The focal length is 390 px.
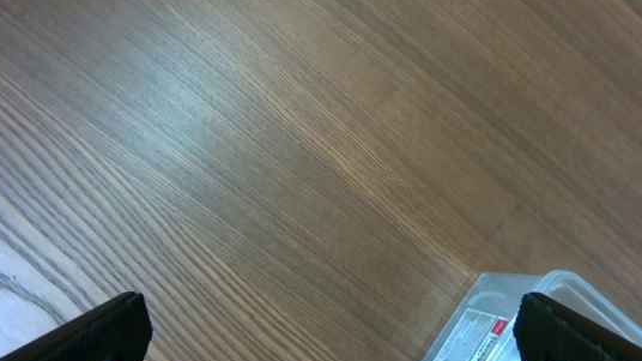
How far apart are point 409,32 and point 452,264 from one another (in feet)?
0.740

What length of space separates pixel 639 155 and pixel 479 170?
195mm

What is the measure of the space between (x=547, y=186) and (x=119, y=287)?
39.9 cm

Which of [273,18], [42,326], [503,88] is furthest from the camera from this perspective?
[503,88]

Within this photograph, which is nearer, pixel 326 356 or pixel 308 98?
pixel 326 356

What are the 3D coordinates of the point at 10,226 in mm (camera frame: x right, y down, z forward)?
(-235, 34, 301)

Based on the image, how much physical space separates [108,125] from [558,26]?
0.456 meters

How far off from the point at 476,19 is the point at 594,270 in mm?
281

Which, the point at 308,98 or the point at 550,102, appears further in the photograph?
the point at 550,102

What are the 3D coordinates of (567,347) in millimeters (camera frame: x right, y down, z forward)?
(48, 33, 74)

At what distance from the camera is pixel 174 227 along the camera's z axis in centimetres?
31.9

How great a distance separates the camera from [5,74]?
313 mm

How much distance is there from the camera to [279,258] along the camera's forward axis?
330mm

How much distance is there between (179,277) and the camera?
12.43 inches

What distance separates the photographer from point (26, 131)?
310 mm

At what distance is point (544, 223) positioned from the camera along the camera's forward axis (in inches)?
14.74

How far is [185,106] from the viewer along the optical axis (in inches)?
13.08

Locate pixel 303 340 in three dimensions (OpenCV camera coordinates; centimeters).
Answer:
(-1.4, 13.2, 32.5)

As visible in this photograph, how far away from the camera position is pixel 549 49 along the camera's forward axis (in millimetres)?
401

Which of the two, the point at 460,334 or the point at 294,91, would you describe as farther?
the point at 294,91

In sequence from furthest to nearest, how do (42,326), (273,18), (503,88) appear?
(503,88) → (273,18) → (42,326)

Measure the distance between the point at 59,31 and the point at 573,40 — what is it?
49.9 cm

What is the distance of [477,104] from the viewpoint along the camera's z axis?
37.8 centimetres
